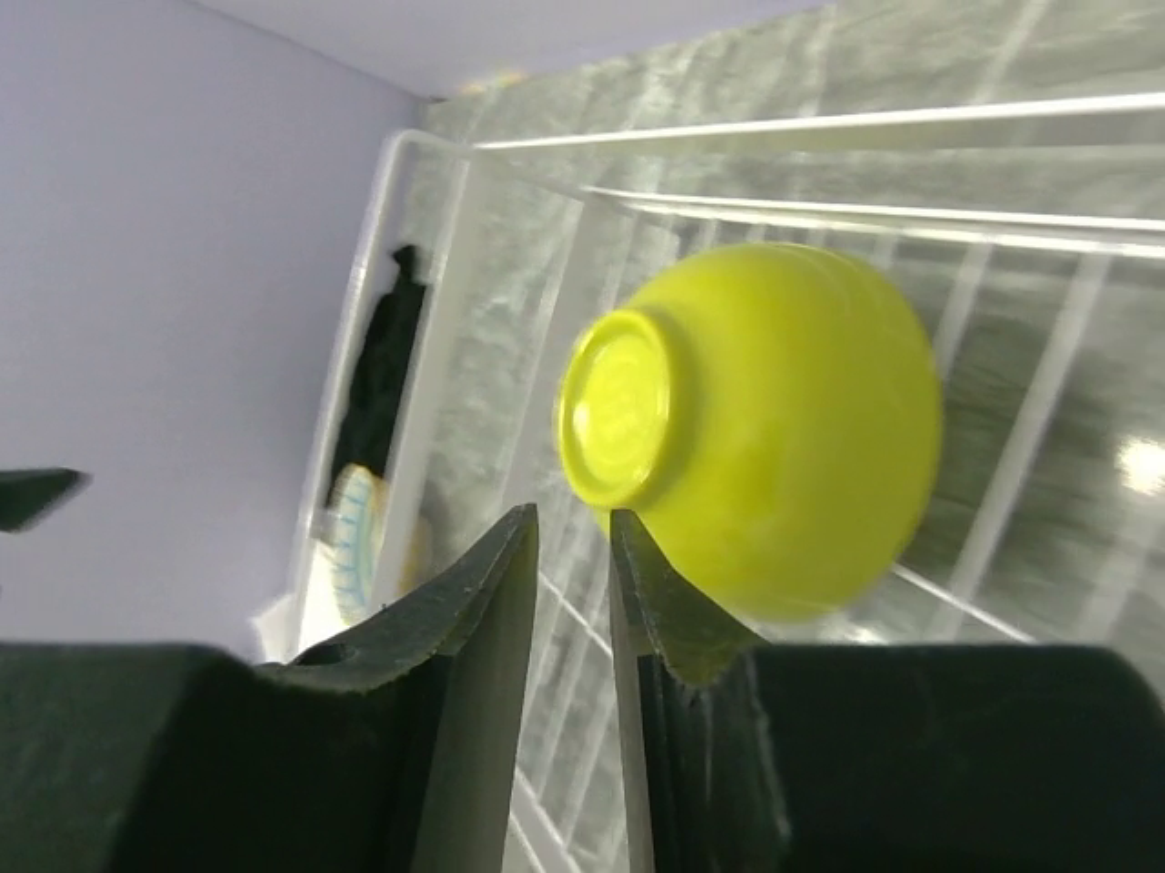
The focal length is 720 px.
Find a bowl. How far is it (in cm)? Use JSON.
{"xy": [783, 419], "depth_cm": 15.5}
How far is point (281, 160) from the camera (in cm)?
71.2
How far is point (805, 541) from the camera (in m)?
0.161
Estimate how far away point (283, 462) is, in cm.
80.3
